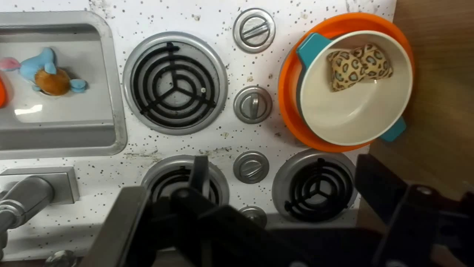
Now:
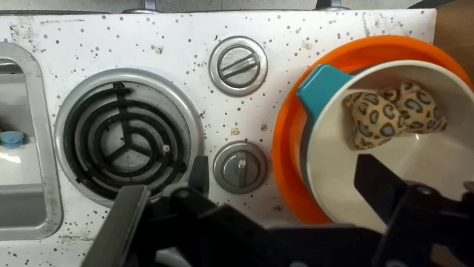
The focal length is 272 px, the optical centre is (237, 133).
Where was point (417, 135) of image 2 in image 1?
[375, 81]
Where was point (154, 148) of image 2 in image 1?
[194, 90]
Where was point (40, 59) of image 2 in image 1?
[111, 23]
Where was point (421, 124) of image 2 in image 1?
[375, 72]
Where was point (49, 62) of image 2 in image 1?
[117, 26]
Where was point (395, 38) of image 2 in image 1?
[362, 14]
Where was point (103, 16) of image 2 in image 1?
out of view
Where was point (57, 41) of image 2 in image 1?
[123, 10]
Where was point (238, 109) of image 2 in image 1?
[253, 62]
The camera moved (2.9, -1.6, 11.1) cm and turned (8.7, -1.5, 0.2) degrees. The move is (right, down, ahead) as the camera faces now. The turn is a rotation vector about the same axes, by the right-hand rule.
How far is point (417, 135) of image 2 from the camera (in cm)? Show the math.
In image 1: (375, 81)
Lens distortion: small
With the camera's turn undone = (375, 81) rotated by (-8.7, 1.5, -0.2) degrees = (381, 122)
Shift in x = 381 - 417 = -36 px
Pixels from centre = 381 - 237 = 144 px
Depth = (focal length * move right - pixels from centre * move ahead) / shift = (272 * 2.9 - 144 * 11.1) / (-36) = (788.8 - 1598.4) / (-36) = -809.6 / (-36) = 22.5 cm
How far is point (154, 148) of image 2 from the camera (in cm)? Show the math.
In image 1: (194, 90)
Lens distortion: small
With the camera's turn undone = (194, 90) rotated by (-8.7, 1.5, -0.2) degrees = (202, 132)
Shift in x = 202 - 154 = 48 px
Pixels from centre = 202 - 237 = -35 px
Depth = (focal length * move right - pixels from centre * move ahead) / shift = (272 * 2.9 - (-35) * 11.1) / 48 = (788.8 - (-388.5)) / 48 = 1177.3 / 48 = 24.5 cm
